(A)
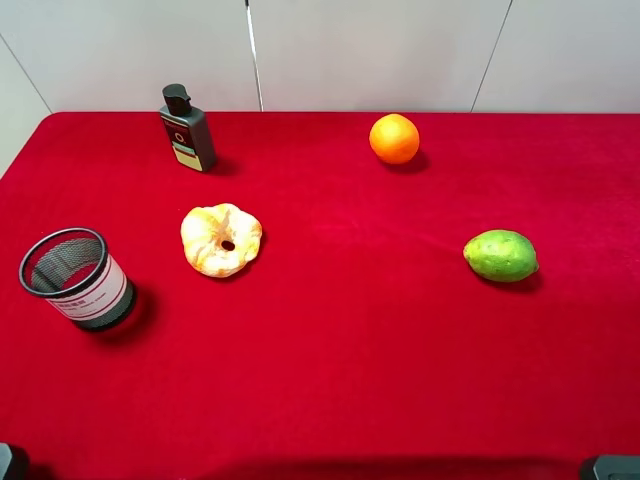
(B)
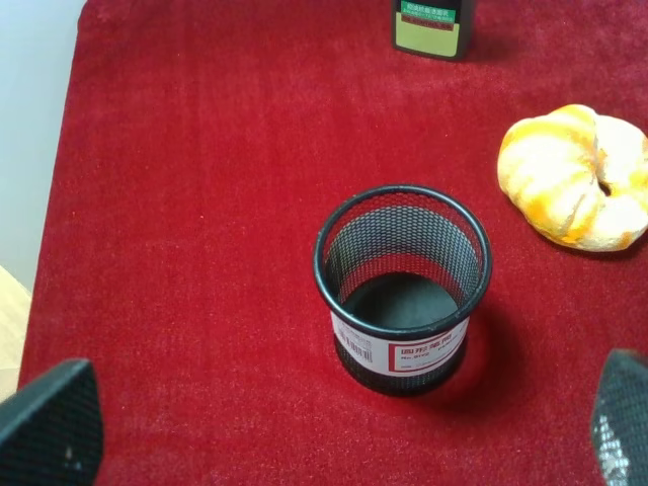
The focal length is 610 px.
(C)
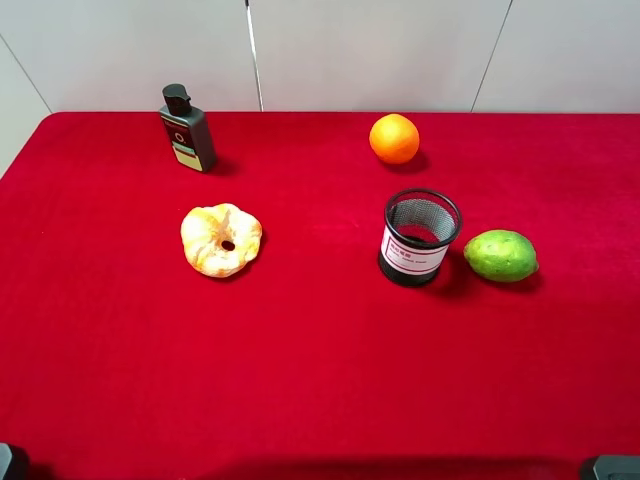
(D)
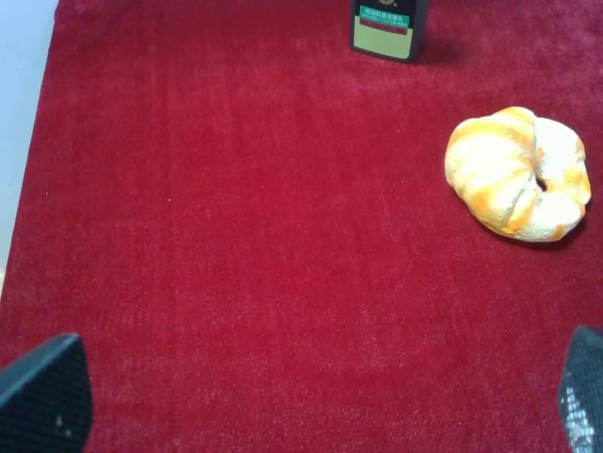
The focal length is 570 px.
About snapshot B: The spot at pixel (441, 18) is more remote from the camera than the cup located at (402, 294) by 9 cm.
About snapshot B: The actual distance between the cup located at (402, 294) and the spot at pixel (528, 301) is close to 8 cm.
